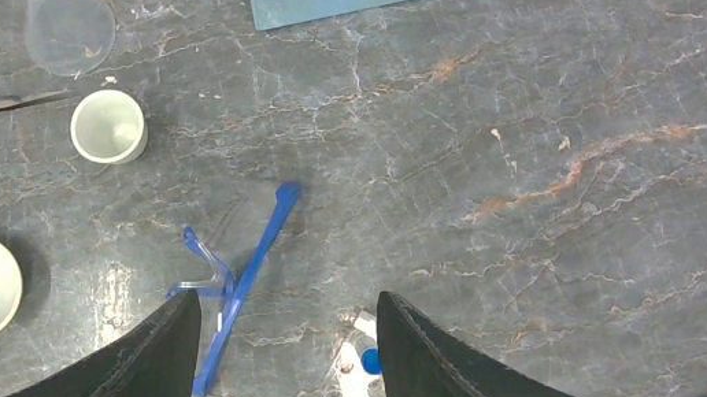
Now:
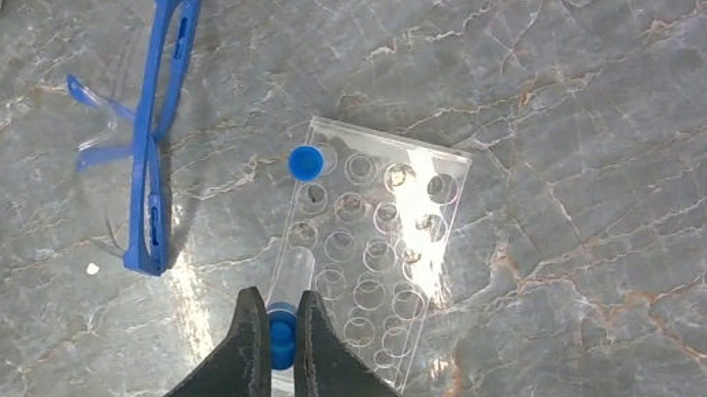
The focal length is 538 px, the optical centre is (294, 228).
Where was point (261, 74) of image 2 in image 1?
[327, 263]
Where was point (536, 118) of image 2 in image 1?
[522, 352]
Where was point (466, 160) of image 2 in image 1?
hidden
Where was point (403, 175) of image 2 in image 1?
hidden
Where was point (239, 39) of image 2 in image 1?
[318, 232]
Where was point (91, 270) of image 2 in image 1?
hidden
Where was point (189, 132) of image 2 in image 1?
[260, 290]
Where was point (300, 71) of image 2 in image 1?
[358, 269]
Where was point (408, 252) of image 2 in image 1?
out of view
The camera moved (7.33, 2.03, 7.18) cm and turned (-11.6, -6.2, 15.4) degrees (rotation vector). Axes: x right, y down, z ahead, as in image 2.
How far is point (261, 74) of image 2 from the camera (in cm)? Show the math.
Match in image 1: (327, 263)
Lens distortion: small
Without the rotation = (327, 263) rotated by (11.6, 6.2, -15.4) degrees = (380, 136)
Parallax in x = 380 − 261 = 119 px
Pixels from centre = 380 − 294 = 86 px
Depth = (focal length × move right − pixels from centre × move ahead) ÷ parallax = (538 × 7.33 − 86 × 7.18) ÷ 119 = (3943.54 − 617.48) ÷ 119 = 3326.06 ÷ 119 = 28.0 cm
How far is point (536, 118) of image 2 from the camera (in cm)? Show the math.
Match in image 1: (522, 352)
Lens distortion: small
Without the rotation = (522, 352) rotated by (11.6, 6.2, -15.4) degrees = (601, 171)
Parallax in x = 601 − 536 = 65 px
Pixels from centre = 601 − 294 = 307 px
Depth = (focal length × move right − pixels from centre × move ahead) ÷ parallax = (538 × 7.33 − 307 × 7.18) ÷ 65 = (3943.54 − 2204.26) ÷ 65 = 1739.28 ÷ 65 = 26.8 cm
